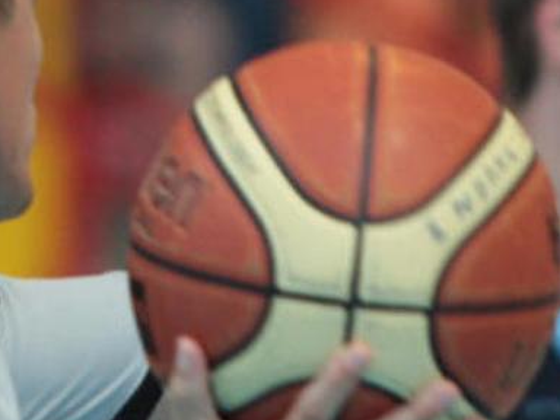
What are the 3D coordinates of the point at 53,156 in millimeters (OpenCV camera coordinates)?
(-720, -169, 14832)

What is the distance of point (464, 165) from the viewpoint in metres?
5.22

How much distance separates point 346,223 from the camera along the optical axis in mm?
5085

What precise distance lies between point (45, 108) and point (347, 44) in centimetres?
940

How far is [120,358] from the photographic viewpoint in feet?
21.4

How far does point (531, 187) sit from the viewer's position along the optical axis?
5338 mm

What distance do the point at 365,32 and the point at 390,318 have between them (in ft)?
33.3

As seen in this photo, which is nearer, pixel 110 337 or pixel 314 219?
pixel 314 219

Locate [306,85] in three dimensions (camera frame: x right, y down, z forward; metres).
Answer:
(0.03, -0.14, 5.36)

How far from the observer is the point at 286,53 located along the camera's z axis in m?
5.48

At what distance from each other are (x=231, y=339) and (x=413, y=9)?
10.2 metres

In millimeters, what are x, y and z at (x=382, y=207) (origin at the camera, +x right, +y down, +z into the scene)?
(112, -2, 5097)

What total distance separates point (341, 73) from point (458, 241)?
0.31 meters

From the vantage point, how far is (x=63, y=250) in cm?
1495

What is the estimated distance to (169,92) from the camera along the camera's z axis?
50.4ft

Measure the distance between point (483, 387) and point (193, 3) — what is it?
33.7ft

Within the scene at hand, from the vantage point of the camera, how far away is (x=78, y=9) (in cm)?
1508

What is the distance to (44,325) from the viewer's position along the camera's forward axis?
21.3 ft

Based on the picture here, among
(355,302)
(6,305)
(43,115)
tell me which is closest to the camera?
(355,302)

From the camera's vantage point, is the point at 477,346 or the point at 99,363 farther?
the point at 99,363

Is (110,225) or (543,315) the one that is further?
(110,225)

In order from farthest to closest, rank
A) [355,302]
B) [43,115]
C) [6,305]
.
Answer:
[43,115], [6,305], [355,302]

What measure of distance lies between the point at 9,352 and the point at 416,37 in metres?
8.94
